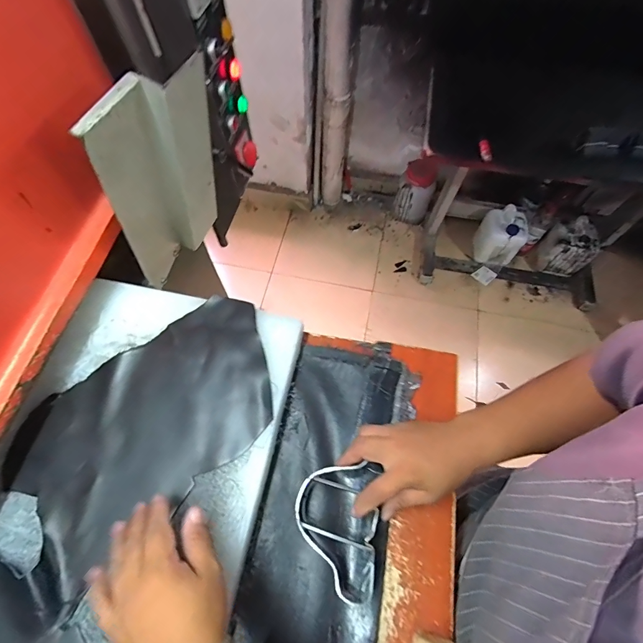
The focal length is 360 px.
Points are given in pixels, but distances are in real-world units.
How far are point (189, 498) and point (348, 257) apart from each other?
4.911 feet

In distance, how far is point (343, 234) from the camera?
5.960ft

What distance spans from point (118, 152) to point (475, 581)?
0.52 meters

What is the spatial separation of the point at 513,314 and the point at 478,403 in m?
0.46

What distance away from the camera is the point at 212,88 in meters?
0.58

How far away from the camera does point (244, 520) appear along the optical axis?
0.38 m

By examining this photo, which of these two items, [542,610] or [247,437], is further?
[247,437]

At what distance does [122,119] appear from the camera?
1.171 feet

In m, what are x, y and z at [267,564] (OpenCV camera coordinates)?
(-0.059, 0.267, 0.390)

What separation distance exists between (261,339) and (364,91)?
1.48 meters

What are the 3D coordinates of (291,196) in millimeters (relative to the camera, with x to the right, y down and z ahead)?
(-151, -639, 1823)

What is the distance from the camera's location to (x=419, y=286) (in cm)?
172.2

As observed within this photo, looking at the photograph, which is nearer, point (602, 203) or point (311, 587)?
point (311, 587)

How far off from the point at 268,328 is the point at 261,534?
9.54 inches

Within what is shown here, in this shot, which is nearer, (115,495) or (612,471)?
(612,471)

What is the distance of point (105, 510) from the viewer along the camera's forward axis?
37.2 centimetres

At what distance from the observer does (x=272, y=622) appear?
14.59 inches

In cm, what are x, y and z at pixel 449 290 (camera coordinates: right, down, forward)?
(61.3, -14.7, 169.8)

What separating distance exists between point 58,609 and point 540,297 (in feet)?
6.04

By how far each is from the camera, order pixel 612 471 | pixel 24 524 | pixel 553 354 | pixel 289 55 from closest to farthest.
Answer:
pixel 612 471, pixel 24 524, pixel 289 55, pixel 553 354

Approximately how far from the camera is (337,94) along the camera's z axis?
1357 millimetres

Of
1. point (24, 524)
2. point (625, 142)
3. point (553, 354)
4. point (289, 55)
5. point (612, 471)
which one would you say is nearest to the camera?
point (612, 471)

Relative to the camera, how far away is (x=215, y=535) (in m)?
0.37
